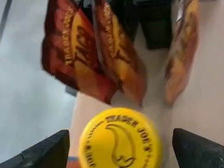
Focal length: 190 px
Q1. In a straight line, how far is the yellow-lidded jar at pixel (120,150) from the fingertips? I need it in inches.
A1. 0.3 in

